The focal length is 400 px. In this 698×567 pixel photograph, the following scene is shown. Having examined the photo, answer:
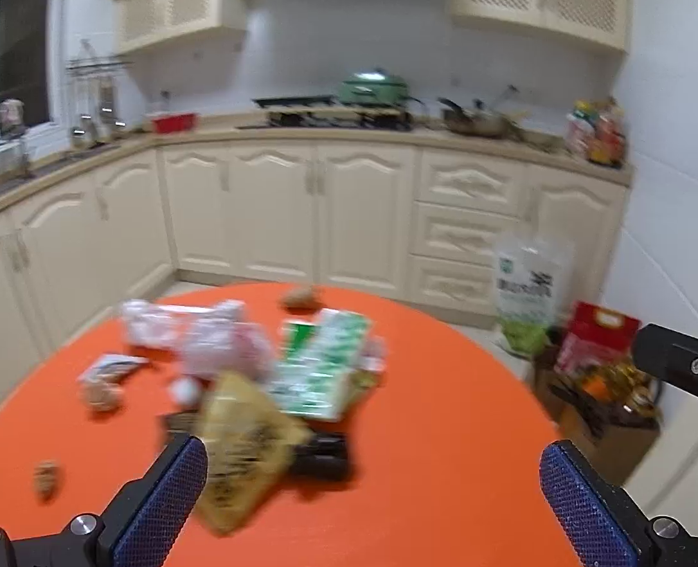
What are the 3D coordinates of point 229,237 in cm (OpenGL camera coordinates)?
(-57.8, 22.8, -194.0)

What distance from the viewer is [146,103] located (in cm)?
220.0

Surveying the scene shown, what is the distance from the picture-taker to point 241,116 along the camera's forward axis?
2.13 m

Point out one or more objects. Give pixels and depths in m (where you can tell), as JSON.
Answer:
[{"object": "green-and-white carton", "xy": [322, 369], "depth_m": 0.398}, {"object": "pink-white plastic bag", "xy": [216, 340]}, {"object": "yellow-brown wrapper", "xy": [241, 456]}]

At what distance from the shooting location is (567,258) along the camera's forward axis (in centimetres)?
145.3

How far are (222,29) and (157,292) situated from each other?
1.38 meters

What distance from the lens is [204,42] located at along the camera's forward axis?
199.0 centimetres

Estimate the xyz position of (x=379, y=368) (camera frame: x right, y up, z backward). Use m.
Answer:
(0.033, -0.091, -0.438)

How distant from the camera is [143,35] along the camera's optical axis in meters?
1.83

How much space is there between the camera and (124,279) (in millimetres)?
1643

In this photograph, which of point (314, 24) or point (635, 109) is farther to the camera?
point (314, 24)

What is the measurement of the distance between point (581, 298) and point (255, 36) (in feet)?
6.97

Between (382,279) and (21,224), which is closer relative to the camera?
(21,224)

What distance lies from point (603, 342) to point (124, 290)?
1.92 m

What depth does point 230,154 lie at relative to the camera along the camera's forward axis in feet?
5.75

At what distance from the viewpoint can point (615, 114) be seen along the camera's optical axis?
131.2 cm

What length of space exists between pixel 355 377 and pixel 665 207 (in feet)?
3.81

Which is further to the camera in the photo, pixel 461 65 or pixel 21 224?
pixel 461 65
